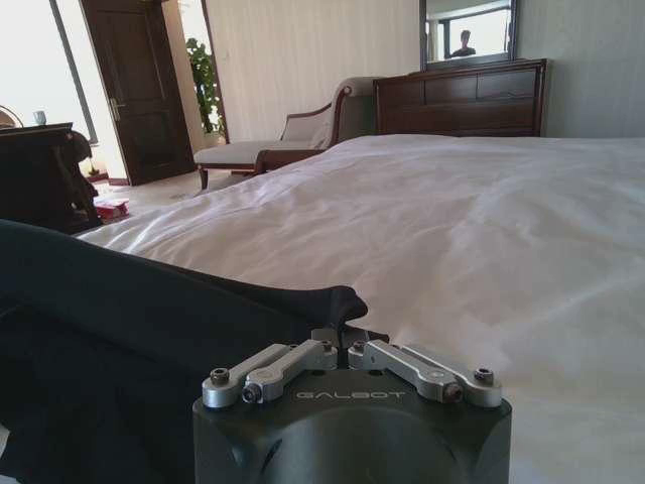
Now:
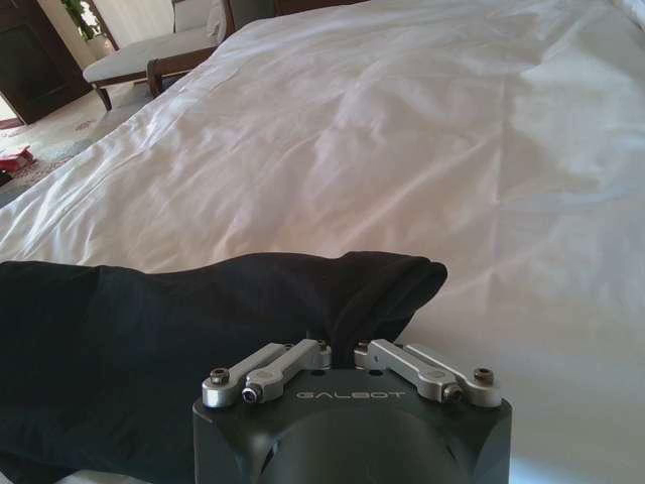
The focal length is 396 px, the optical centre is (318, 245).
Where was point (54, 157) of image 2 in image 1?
[144, 216]
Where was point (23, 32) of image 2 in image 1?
[160, 117]
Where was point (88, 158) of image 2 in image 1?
[195, 204]
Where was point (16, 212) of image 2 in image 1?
[116, 232]
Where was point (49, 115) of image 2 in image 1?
[153, 182]
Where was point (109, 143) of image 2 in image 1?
[217, 197]
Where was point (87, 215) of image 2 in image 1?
[189, 245]
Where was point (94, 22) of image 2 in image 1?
[216, 122]
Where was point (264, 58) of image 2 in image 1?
[382, 159]
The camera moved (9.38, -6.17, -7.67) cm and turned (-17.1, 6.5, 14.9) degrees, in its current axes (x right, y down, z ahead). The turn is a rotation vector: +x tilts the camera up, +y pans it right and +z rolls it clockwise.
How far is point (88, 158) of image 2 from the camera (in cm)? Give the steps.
In image 1: (195, 204)
Lens distortion: small
With the camera's turn undone = (195, 204) rotated by (17.1, -6.5, -14.9) degrees = (110, 118)
Shift in y = 118 − 158 = -40 px
Pixels from centre = 118 − 245 = -127 px
Depth = (focal length × move down − pixels from centre × move ahead) / shift = (396 × (-6.17) − (-127) × (-7.67)) / (-40) = (-2443.32 − 974.09) / (-40) = -3417.41 / (-40) = 85.4 cm
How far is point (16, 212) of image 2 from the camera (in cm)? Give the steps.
In image 1: (116, 232)
Lens distortion: small
With the camera's turn undone = (116, 232) rotated by (17.1, -6.5, -14.9) degrees = (35, 171)
Shift in y = 171 − 212 = -41 px
Pixels from centre = 171 − 245 = -74 px
Depth = (focal length × move down − pixels from centre × move ahead) / shift = (396 × (-6.17) − (-74) × (-7.67)) / (-41) = (-2443.32 − 567.58) / (-41) = -3010.9 / (-41) = 73.4 cm
